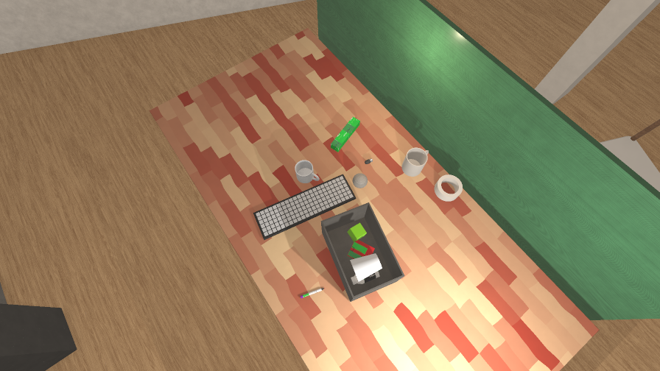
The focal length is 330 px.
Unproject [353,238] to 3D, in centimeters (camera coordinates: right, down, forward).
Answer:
(9.0, 20.2, 124.1)

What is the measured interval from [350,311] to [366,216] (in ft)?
1.24

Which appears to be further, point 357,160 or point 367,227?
point 357,160

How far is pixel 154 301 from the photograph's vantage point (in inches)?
81.87

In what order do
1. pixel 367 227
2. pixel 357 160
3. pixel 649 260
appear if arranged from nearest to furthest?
pixel 649 260 → pixel 367 227 → pixel 357 160

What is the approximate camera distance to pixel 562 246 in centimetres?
126.9

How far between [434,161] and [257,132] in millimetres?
857

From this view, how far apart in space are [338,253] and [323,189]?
28.9 centimetres

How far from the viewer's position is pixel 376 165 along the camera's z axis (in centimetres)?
152.2

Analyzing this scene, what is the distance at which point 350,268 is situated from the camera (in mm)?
1334

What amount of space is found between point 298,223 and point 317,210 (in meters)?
0.10

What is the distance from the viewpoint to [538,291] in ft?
4.26

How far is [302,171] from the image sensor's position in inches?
59.24

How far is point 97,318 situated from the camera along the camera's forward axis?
80.36 inches

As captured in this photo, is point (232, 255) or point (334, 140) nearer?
point (334, 140)

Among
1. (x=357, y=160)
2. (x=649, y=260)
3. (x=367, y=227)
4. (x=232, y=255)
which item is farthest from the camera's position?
(x=232, y=255)

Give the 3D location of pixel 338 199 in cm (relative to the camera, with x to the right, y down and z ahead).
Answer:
(3.7, 6.0, 144.1)

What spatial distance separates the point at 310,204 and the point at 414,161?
1.716 ft

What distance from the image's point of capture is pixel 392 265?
1242 millimetres

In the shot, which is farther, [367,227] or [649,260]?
[367,227]

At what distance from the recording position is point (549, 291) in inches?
51.15

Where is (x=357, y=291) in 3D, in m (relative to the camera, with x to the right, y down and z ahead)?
(0.109, 0.421, 1.297)

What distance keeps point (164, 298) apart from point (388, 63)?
1.93m
